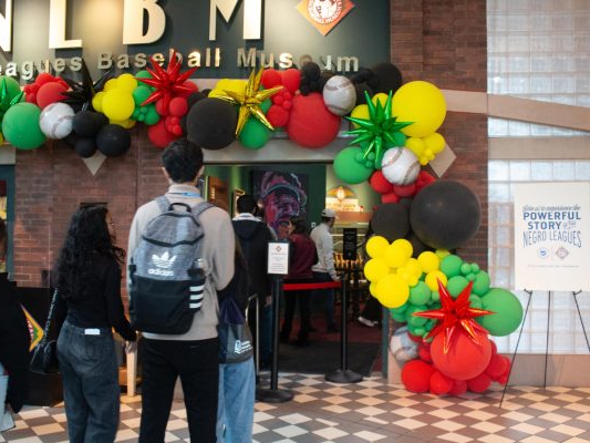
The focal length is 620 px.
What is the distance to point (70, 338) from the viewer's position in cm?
311

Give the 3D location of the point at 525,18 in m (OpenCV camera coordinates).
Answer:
(2.17, -1.91, 5.89)

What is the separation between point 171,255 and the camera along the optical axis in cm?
242

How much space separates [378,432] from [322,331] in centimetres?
411

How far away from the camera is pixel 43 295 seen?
4838 millimetres

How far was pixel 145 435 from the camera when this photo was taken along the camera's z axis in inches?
101

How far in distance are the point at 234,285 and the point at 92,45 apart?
14.6 feet

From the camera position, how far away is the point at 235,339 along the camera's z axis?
2882 millimetres

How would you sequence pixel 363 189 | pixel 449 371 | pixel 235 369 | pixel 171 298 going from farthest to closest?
pixel 363 189 → pixel 449 371 → pixel 235 369 → pixel 171 298

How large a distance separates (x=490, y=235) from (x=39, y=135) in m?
4.33

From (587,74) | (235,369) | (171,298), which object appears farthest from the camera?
(587,74)

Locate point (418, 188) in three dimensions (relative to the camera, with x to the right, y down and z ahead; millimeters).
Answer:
(1073, -283, 5398)

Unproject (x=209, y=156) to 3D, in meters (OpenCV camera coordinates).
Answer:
(-0.83, -0.63, 6.05)

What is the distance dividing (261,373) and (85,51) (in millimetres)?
3720

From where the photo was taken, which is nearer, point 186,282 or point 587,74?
point 186,282

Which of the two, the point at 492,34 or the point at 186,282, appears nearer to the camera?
the point at 186,282

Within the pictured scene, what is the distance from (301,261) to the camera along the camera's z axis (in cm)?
727

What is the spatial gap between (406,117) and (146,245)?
328 centimetres

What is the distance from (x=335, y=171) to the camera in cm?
546

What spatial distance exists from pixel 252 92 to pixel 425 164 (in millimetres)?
1626

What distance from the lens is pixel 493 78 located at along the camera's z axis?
19.3ft

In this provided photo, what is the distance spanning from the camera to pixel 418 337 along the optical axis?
5.35 meters

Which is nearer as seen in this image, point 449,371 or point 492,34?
point 449,371
